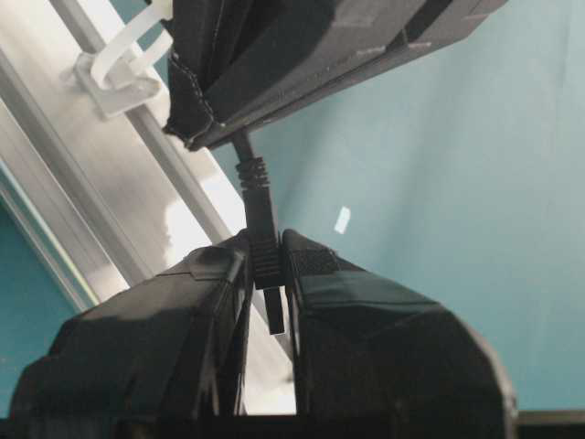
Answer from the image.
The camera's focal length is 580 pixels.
Can you see whether the point at x=257, y=333 or the point at x=502, y=112 is farther from the camera?
the point at x=502, y=112
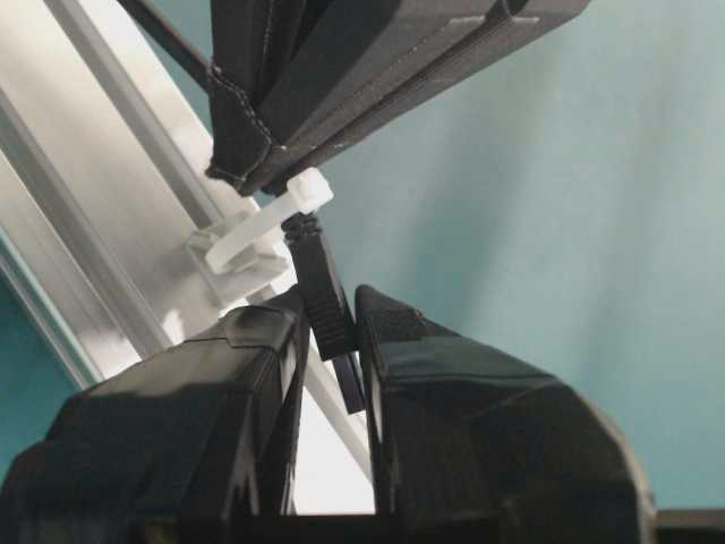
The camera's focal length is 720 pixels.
Can you see whether the point at x=555, y=354 or the point at x=154, y=527 is farther from the camera?
the point at x=555, y=354
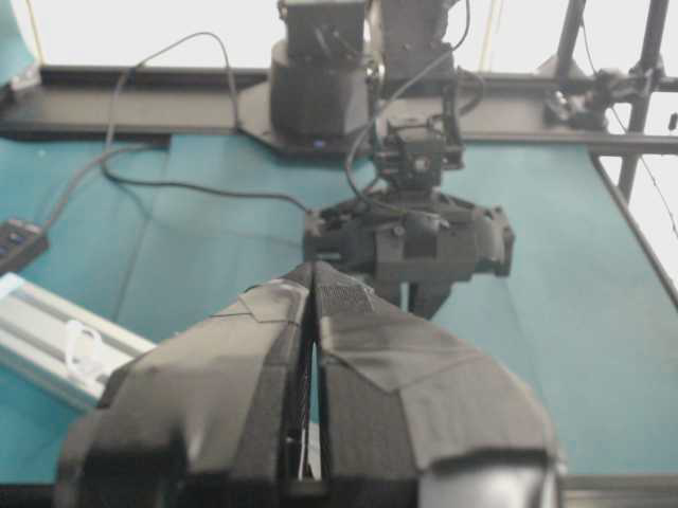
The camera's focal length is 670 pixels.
Can you see whether the point at x=620, y=61 or the point at x=196, y=232 is farther from the camera?
the point at x=620, y=61
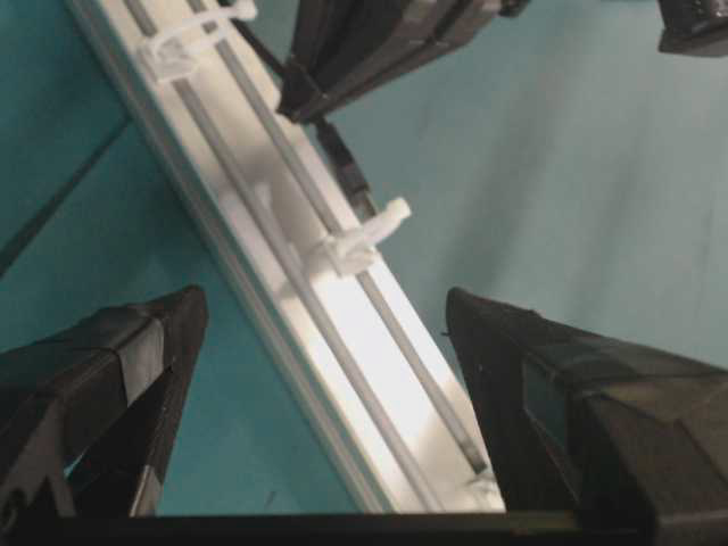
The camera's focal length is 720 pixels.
Can you see whether the point at x=286, y=296 or the point at x=469, y=46 is farther from the camera?
the point at x=469, y=46
